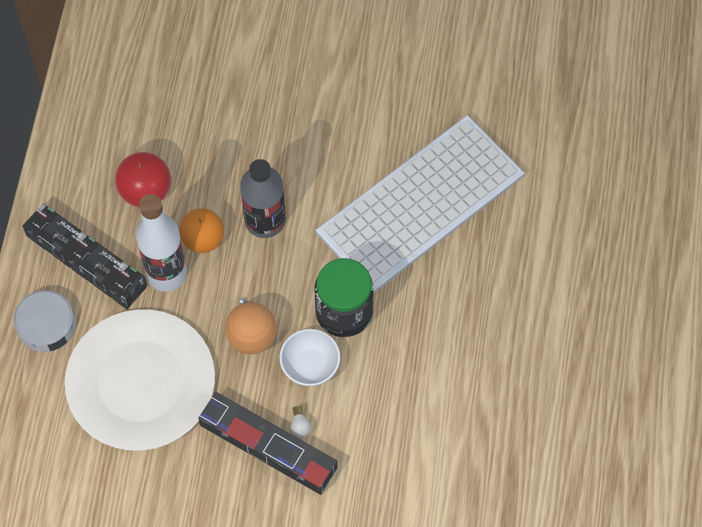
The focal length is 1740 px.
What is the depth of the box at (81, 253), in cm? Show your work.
Real size: about 20.1 cm
Opposite edges: (30, 216), (139, 295)
Size in pixels = sqrt((139 - 30)^2 + (295 - 216)^2) = 135 px
Distance from the camera = focal length * real size / size in pixels = 1740 * 20.1 / 135 = 259.1 cm
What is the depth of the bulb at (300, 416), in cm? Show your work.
Real size: about 4.6 cm
Opposite edges: (300, 405), (300, 437)
Size in pixels = 437 - 405 = 32 px
Distance from the camera = focal length * real size / size in pixels = 1740 * 4.6 / 32 = 250.1 cm
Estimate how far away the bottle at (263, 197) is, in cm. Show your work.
Real size: about 5.8 cm
Opposite edges: (242, 199), (283, 196)
Size in pixels = sqrt((283 - 242)^2 + (199 - 196)^2) = 41 px
Distance from the camera = focal length * real size / size in pixels = 1740 * 5.8 / 41 = 246.1 cm
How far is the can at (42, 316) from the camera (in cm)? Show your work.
Real size: about 8.8 cm
Opposite edges: (32, 293), (57, 348)
Size in pixels = sqrt((57 - 32)^2 + (348 - 293)^2) = 60 px
Distance from the camera = focal length * real size / size in pixels = 1740 * 8.8 / 60 = 255.2 cm
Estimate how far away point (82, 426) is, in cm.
244.2
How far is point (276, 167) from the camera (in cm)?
262.4
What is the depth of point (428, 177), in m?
2.599
